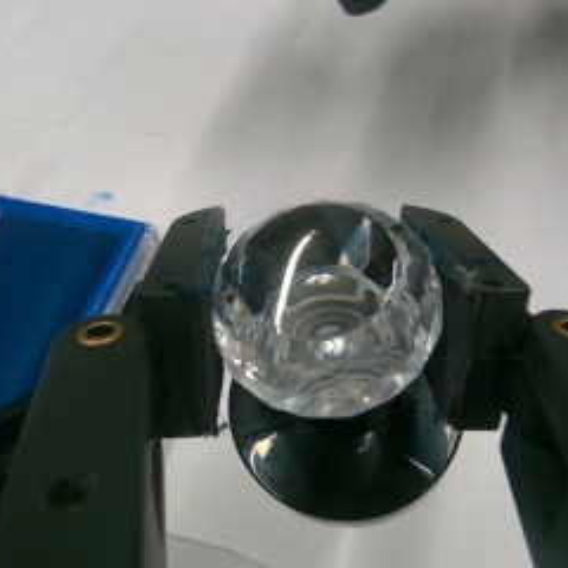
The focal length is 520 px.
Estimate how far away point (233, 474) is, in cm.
18.4
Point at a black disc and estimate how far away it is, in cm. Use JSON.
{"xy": [346, 467], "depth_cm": 9.7}
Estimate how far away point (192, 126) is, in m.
0.279
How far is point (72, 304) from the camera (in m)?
0.210
